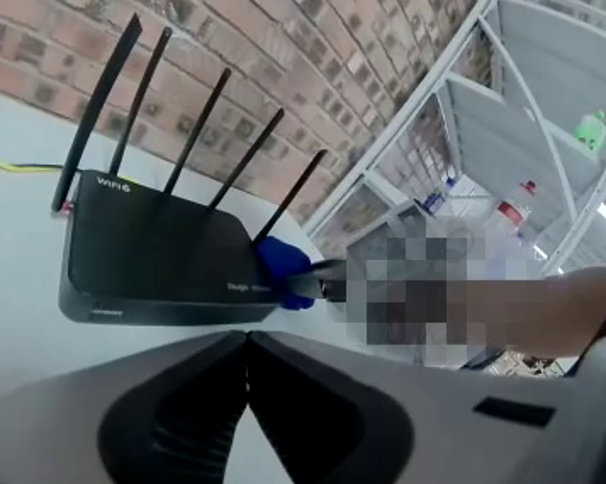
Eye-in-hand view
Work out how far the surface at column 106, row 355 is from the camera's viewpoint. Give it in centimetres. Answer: Measured from the camera, the surface at column 106, row 355 is 16.6 cm away.
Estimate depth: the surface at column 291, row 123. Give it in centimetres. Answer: Relative to the camera, the surface at column 291, row 123 sits at a depth of 61.4 cm.
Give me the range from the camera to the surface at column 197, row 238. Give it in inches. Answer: The range from the camera to the surface at column 197, row 238 is 11.7 in.
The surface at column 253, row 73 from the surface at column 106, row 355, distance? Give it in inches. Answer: In the real scene, the surface at column 253, row 73 and the surface at column 106, row 355 are separated by 21.6 in, point to point.
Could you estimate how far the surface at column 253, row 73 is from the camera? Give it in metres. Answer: Measured from the camera, the surface at column 253, row 73 is 0.464 m away.
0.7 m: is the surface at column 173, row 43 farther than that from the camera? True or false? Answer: False
